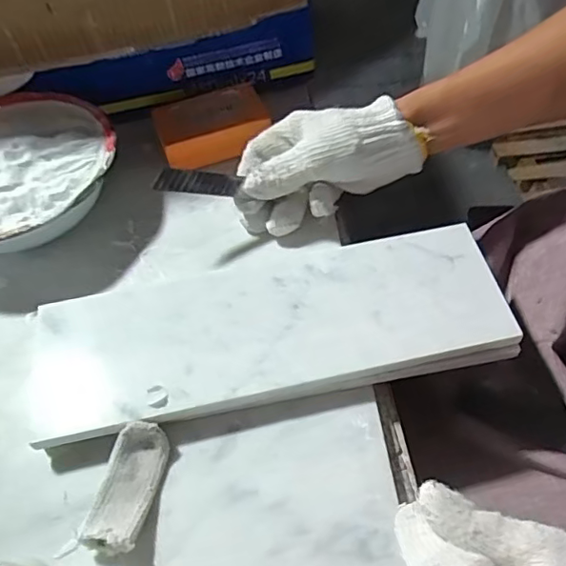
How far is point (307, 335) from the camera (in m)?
0.35
